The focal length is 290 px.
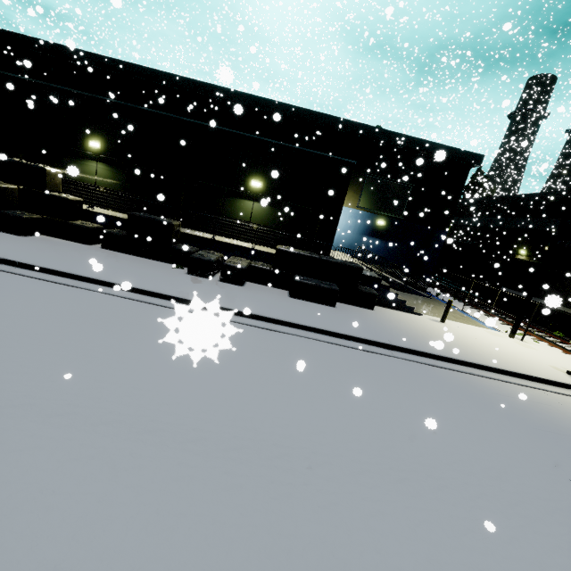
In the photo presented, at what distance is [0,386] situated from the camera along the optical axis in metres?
4.37

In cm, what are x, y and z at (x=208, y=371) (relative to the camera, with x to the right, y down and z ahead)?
(-162, 181, 599)

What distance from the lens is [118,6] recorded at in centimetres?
212

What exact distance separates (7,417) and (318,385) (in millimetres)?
5211

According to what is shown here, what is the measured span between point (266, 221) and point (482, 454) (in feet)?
41.0

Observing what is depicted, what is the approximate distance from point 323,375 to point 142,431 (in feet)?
13.5

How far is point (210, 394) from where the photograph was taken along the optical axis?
530 centimetres

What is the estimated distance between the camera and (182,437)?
13.9ft

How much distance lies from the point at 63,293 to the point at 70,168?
4532 millimetres

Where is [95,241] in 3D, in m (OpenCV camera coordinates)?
(-8.52, -1.98, 12.83)

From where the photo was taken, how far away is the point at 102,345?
6.00 metres

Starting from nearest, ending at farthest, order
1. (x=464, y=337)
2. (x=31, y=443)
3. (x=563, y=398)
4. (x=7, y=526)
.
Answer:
(x=7, y=526)
(x=31, y=443)
(x=563, y=398)
(x=464, y=337)

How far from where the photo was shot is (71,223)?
12.3 meters

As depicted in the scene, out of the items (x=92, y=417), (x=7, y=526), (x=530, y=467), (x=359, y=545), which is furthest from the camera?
(x=530, y=467)

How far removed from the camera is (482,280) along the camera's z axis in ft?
89.0

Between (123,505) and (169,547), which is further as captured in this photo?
(123,505)

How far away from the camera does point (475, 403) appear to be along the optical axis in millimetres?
7363

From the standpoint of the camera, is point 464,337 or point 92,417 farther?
point 464,337

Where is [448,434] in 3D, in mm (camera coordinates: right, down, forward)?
(3315, 3042, 5812)

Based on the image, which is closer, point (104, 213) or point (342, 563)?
point (342, 563)

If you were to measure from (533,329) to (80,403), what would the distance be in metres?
22.8

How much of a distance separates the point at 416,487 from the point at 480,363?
6857 mm

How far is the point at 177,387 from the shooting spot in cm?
528
